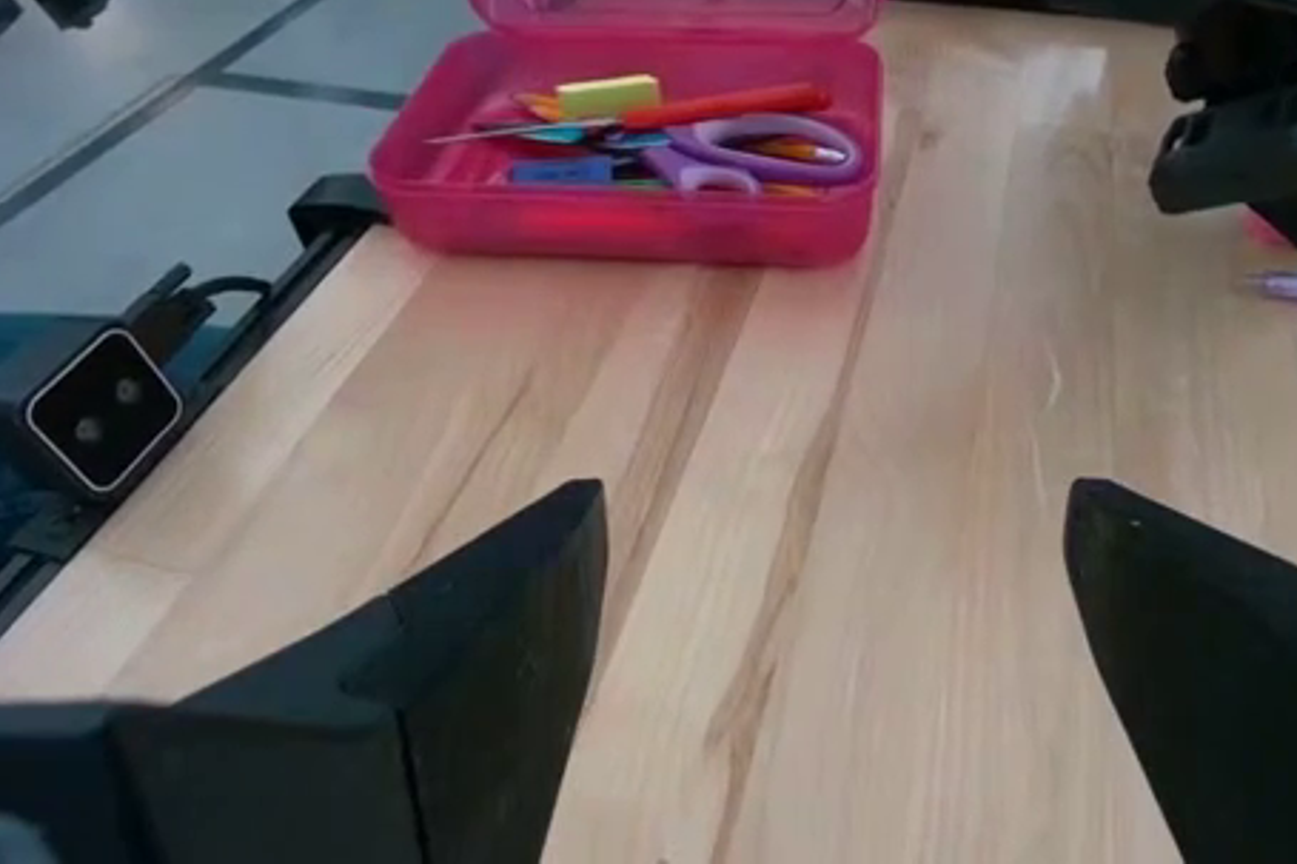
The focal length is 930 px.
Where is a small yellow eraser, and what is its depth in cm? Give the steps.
Location: (591, 98)
Opposite edges: (561, 103), (660, 91)
Apparent span = √((660 - 561)² + (103 - 91)²) = 100 px
True span ≈ 4.8 cm
Depth = focal length · true span / apparent span = 930 · 4.8 / 100 = 44.6 cm
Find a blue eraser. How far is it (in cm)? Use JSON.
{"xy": [548, 169], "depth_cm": 41.6}
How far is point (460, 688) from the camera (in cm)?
6.6
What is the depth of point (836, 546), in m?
0.29
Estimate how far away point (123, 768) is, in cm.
3.6
